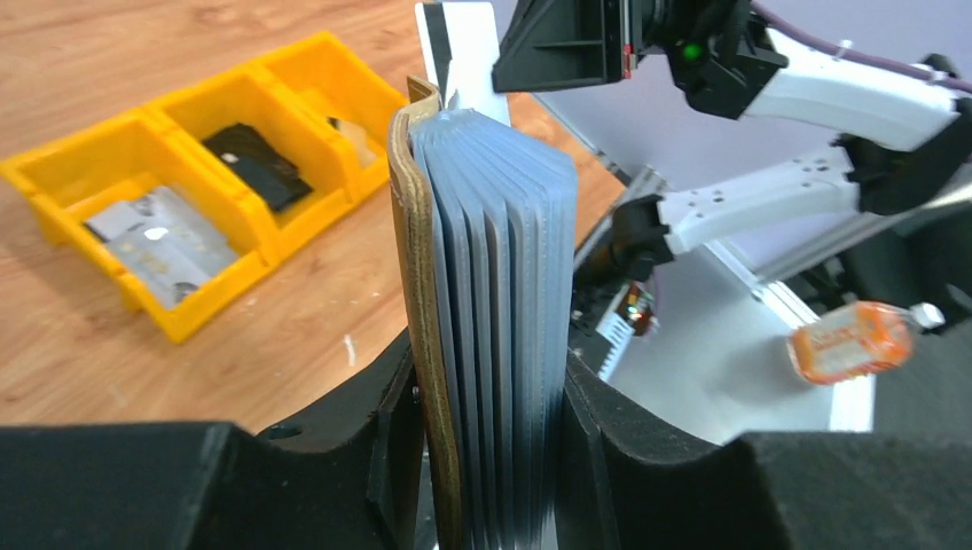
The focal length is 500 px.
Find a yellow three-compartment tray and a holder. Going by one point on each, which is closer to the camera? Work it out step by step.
Yellow three-compartment tray: pixel (69, 183), depth ≈ 42.8 cm
Holder: pixel (487, 275), depth ≈ 7.5 cm
Compare the depths: 7.5 < 42.8
Closer: holder
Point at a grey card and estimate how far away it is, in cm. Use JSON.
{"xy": [161, 235], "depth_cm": 46.7}
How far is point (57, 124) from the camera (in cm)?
48.1
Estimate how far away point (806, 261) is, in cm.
82.9
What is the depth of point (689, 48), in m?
0.375
